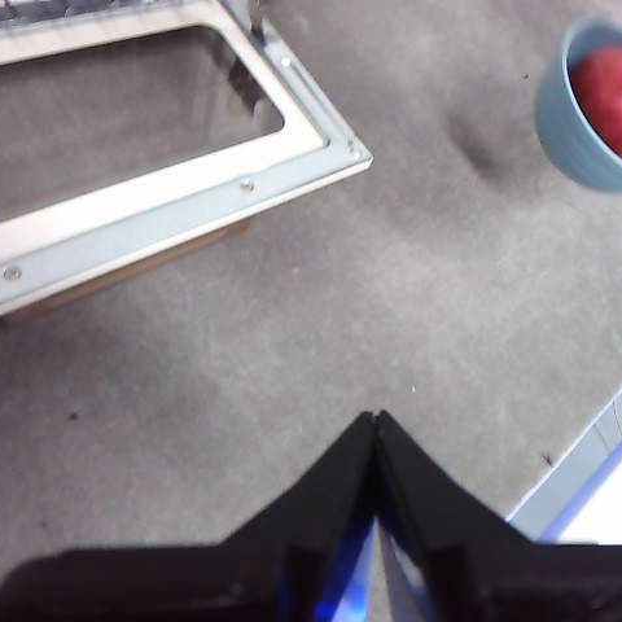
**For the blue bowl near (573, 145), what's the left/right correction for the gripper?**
Right by 4.9 in

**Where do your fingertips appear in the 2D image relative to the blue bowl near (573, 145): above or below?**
Below

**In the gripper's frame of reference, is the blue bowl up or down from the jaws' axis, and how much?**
Up by 1.5 in

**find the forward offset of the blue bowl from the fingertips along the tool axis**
11.0 in

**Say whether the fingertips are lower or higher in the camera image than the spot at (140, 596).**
Higher

